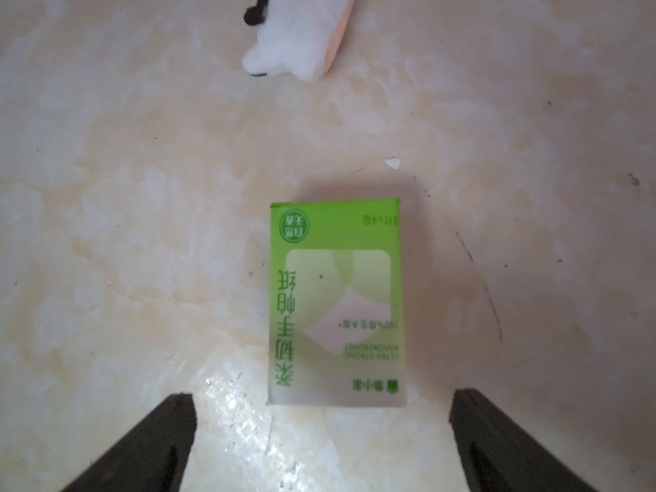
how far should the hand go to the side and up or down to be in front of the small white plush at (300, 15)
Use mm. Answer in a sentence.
Along its own axes, the gripper should go toward the small white plush at (300, 15) by 8 mm left and 114 mm up.
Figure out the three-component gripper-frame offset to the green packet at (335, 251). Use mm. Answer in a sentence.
My fingers reach the green packet at (335, 251) once I move 7 mm right, 36 mm up and 38 mm forward.
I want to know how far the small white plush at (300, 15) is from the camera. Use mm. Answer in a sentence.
The small white plush at (300, 15) sits 127 mm from the camera.
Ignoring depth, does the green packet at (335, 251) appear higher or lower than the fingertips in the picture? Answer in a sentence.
The green packet at (335, 251) is higher in the picture.
